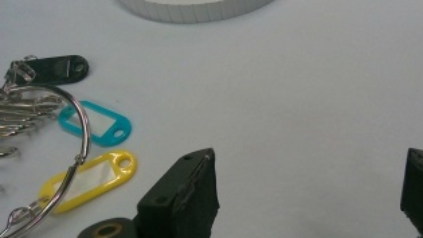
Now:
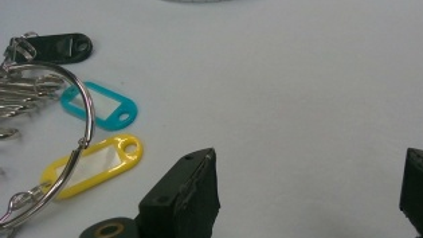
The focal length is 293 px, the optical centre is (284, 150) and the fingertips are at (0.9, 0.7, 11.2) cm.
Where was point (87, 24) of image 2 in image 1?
[84, 47]
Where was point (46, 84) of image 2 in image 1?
[44, 104]
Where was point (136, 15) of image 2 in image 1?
[130, 36]
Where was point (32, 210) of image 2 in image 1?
[31, 224]
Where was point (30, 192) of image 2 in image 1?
[28, 207]
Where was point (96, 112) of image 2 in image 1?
[92, 130]
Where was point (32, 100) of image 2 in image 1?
[31, 119]
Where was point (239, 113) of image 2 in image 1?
[230, 126]
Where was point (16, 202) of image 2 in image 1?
[15, 217]
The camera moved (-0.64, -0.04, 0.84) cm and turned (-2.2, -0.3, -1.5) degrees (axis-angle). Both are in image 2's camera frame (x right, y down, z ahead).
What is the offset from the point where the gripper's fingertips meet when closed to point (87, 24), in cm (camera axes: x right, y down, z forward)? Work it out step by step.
In image 1: (84, 47)
Lens distortion: small
Without the rotation = (84, 47) rotated by (2.2, 0.3, 1.5) degrees = (86, 29)
Shift in y = 29 - 24 = 5 px, too small to triangulate
Depth ≈ 20.5 cm
Right of the camera = (x - centre x) * depth / focal length = (87 - 284) * 20.5 / 293 = -13.8 cm
Down from the camera = (y - centre y) * depth / focal length = (24 - 150) * 20.5 / 293 = -8.8 cm
Offset = (right, down, depth) - fingertips = (-13.8, -8.8, 20.5) - (0.9, 0.7, 11.2) = (-14.7, -9.5, 9.3) cm
Would closing now pinch that exact spot? no
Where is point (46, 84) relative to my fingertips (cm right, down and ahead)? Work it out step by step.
In image 1: (44, 104)
Lens distortion: small
Without the rotation = (44, 104) rotated by (2.2, 0.3, 1.5) degrees = (46, 86)
Shift in y = 86 - 84 = 2 px, too small to triangulate
Depth ≈ 16.8 cm
Right of the camera ≈ -13.8 cm
Down from the camera ≈ -3.8 cm
Offset = (right, down, depth) - fingertips = (-13.8, -3.8, 16.8) - (0.9, 0.7, 11.2) = (-14.7, -4.5, 5.6) cm
Would closing now pinch that exact spot? no
